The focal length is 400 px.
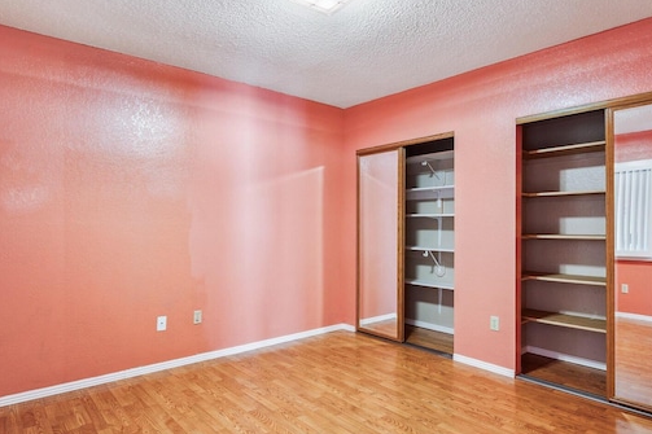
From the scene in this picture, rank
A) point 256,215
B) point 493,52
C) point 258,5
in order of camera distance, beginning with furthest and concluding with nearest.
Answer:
point 256,215 > point 493,52 > point 258,5

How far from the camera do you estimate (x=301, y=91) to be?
14.2ft

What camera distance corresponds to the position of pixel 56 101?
300 centimetres

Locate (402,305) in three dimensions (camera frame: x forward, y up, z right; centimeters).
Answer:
(437, -96, 83)

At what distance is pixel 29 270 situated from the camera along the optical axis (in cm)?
286

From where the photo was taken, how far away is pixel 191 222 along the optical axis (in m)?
3.66

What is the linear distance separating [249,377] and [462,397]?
169cm

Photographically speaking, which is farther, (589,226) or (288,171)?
(288,171)

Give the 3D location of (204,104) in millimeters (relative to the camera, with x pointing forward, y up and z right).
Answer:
(3776, 1053, -1144)

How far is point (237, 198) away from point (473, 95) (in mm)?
2422

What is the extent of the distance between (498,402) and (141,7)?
3662 millimetres

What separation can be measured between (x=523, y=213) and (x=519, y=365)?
52.5 inches

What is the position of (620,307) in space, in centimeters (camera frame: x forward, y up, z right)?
(294, -66, 214)

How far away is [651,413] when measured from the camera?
2.71m

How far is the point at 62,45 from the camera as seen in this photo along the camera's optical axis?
3.05 meters

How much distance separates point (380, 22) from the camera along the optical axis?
2.86 meters

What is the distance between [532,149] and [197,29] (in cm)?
299

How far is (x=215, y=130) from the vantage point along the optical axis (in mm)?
3848

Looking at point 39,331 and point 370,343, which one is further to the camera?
point 370,343

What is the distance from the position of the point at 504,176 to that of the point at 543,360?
5.64ft

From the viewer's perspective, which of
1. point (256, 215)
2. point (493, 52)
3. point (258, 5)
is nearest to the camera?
point (258, 5)

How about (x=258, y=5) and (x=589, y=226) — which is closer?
(x=258, y=5)

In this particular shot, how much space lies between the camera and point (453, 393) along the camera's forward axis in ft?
10.0
